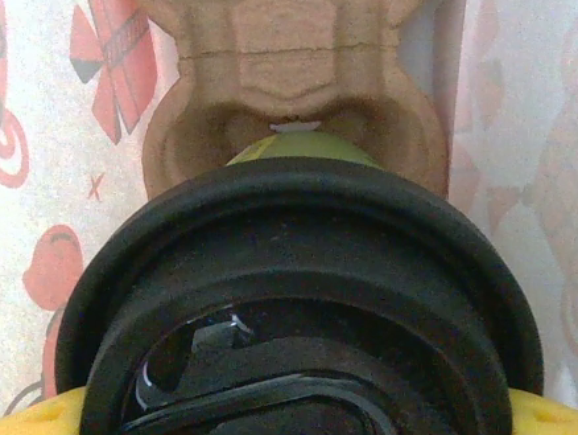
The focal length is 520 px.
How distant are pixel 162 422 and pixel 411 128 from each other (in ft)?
0.433

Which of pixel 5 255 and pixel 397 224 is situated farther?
pixel 5 255

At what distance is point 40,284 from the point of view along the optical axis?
0.115 metres

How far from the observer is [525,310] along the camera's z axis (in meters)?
0.084

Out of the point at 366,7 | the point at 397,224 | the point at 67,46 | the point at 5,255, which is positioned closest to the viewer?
the point at 397,224

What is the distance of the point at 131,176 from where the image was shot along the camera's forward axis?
16.7 centimetres

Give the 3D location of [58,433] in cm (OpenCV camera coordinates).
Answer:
(-3.3, 3.1, 7.4)

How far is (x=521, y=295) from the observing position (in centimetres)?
8.3

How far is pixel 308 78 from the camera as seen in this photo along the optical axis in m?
0.168

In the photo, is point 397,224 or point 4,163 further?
point 4,163

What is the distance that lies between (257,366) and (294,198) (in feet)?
0.083

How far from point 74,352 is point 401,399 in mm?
54

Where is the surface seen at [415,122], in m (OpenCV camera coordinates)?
(0.042, -0.032, 0.175)

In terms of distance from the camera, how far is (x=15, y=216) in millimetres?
108

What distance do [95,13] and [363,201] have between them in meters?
0.108

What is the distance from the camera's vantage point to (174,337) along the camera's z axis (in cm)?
7.5

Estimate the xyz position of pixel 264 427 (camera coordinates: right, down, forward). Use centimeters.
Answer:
(-0.4, 3.3, 8.0)

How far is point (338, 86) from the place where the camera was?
16.9cm

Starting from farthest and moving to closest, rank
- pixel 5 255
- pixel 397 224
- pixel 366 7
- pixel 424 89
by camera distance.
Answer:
1. pixel 424 89
2. pixel 366 7
3. pixel 5 255
4. pixel 397 224

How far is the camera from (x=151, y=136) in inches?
6.82

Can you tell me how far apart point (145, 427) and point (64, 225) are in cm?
6.8

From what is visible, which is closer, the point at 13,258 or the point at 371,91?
the point at 13,258

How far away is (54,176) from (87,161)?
0.054 ft
